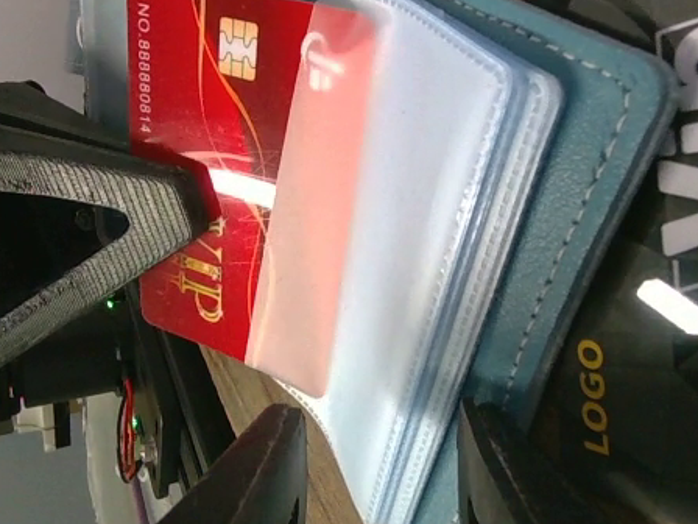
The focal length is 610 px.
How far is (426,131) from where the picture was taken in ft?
0.284

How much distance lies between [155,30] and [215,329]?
68 mm

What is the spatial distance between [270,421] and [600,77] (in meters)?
0.062

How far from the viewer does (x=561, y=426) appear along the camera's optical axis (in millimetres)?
86

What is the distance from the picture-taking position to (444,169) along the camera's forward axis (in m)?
0.084

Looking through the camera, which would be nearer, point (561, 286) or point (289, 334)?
point (561, 286)

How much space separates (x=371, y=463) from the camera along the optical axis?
0.114 meters

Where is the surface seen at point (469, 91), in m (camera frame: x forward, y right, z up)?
(0.077, 0.016, 0.022)

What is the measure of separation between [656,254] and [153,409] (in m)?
0.297

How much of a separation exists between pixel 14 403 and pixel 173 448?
0.097 meters

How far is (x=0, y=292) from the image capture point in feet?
0.503

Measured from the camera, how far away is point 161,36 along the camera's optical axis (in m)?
0.120

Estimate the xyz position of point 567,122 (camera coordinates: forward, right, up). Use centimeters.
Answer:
(7.0, 2.6, 1.6)

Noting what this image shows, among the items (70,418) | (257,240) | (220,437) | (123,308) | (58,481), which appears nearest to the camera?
(257,240)

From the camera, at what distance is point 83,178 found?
5.12 inches

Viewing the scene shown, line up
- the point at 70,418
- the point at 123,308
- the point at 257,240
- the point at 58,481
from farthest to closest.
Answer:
1. the point at 58,481
2. the point at 70,418
3. the point at 123,308
4. the point at 257,240

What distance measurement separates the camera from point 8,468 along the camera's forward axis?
341.4cm

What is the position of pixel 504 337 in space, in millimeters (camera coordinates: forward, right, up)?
(85, 22, -11)

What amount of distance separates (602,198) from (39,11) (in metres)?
0.597

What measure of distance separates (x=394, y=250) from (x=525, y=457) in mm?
38

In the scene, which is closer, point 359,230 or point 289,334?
point 359,230

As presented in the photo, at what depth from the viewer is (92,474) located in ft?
2.589

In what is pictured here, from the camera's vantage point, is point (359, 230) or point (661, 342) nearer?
point (661, 342)
